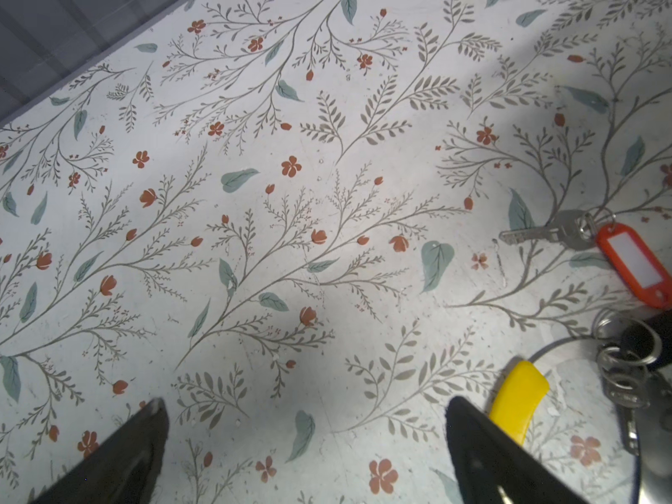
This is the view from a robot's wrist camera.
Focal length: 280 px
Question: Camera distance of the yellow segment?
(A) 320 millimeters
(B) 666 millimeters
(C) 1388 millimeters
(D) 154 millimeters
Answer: D

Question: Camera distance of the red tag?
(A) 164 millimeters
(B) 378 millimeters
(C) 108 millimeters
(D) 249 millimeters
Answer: A

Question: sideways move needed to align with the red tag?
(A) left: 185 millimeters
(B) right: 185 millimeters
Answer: B

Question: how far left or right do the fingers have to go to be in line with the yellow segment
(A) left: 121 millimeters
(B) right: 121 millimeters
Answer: B

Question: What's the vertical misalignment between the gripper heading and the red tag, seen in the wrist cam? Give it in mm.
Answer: Up: 14 millimeters.

